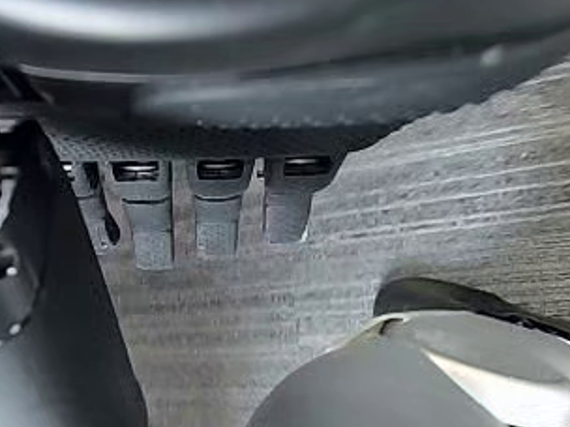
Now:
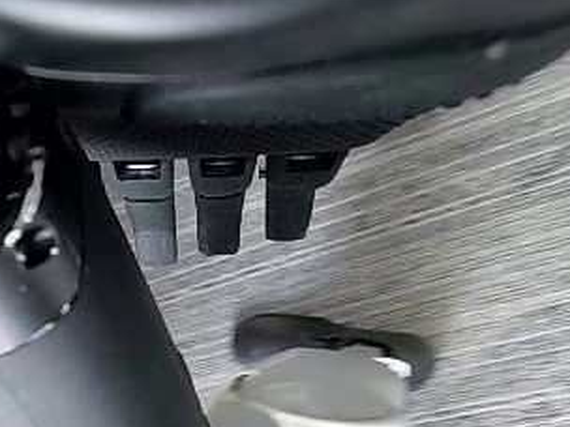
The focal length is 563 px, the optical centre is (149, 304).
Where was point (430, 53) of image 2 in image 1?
on the gripper
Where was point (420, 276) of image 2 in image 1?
out of view
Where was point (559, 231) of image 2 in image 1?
out of view
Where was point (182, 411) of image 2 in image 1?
on the gripper
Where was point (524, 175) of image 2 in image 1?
out of view
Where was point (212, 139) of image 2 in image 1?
on the gripper
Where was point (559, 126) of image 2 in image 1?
out of view
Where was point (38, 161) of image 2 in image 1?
on the gripper
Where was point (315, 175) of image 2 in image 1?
on the gripper
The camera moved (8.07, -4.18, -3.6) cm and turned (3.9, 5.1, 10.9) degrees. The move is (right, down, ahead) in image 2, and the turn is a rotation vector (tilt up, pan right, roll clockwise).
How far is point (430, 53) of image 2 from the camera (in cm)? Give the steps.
In image 1: it moves with the camera, so can't triangulate
Depth ≈ 5.5 cm
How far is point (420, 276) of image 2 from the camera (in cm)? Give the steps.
In image 1: out of view, so can't triangulate
Depth ≈ 53.1 cm
